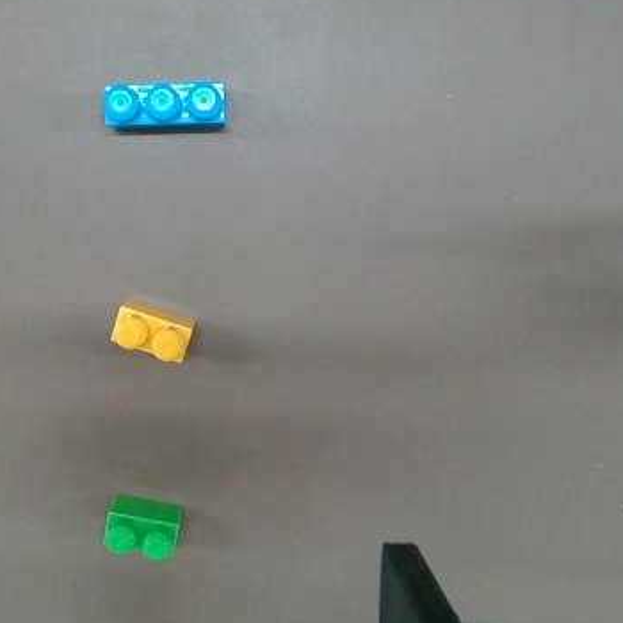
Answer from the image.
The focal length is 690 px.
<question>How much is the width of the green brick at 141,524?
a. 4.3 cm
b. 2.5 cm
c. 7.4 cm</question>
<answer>a. 4.3 cm</answer>
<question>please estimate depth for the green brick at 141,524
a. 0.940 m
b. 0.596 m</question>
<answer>b. 0.596 m</answer>
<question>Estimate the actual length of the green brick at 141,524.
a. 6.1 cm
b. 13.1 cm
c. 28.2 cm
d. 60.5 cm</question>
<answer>a. 6.1 cm</answer>
